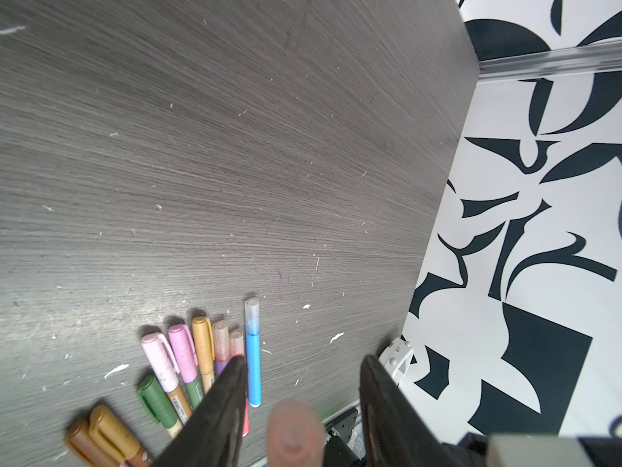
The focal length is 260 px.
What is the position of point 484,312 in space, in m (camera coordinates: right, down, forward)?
(0.385, 0.163, 0.604)

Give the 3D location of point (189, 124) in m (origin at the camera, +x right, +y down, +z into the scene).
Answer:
(-0.095, -0.079, 0.196)

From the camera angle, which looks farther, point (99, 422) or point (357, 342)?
point (357, 342)

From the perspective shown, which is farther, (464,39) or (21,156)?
(464,39)

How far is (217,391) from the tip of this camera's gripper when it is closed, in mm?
31

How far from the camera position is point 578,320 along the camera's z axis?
508 millimetres

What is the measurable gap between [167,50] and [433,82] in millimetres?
437

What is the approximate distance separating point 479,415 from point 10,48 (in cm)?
83.7

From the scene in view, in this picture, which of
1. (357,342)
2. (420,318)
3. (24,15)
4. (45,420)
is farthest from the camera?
(420,318)

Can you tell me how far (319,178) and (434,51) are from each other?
1.031 ft

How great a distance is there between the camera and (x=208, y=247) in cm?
23.5

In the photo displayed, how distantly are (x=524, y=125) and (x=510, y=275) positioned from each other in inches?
12.22

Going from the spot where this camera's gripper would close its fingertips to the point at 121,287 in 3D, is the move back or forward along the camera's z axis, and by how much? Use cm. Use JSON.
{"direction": "forward", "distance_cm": 9.7}

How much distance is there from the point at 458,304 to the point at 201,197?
0.636 metres

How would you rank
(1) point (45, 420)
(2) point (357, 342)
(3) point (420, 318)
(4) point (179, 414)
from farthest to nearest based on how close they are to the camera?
1. (3) point (420, 318)
2. (2) point (357, 342)
3. (4) point (179, 414)
4. (1) point (45, 420)

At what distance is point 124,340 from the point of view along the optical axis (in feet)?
0.671

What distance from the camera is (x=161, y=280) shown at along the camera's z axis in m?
0.213

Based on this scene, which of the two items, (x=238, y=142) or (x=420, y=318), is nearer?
(x=238, y=142)

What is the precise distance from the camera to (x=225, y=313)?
0.267 metres

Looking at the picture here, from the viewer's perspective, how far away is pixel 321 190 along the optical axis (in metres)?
0.322

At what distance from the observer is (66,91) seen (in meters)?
0.145

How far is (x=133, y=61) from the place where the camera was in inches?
6.40

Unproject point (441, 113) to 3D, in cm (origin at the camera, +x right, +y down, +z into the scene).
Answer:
(24.9, -21.6, 50.3)

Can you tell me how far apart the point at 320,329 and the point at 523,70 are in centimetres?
67.0

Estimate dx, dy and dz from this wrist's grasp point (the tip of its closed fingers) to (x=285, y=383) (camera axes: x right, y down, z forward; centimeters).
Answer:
(-3.2, 14.6, 27.3)

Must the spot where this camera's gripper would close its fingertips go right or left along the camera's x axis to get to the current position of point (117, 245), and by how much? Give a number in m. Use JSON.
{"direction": "left", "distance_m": 0.137}

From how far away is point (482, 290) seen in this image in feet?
1.996
